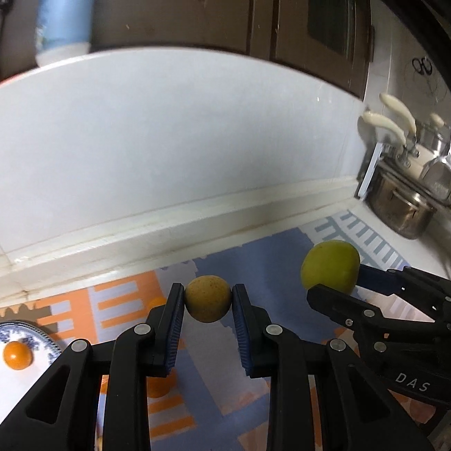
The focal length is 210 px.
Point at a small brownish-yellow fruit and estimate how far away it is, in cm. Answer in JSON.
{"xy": [208, 303], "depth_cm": 10.7}
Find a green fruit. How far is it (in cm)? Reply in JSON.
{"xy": [330, 265], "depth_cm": 12.8}
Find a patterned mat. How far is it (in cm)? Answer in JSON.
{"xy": [210, 381], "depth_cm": 16.2}
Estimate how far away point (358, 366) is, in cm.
5.0
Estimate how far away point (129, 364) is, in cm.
5.6
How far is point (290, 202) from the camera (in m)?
0.341
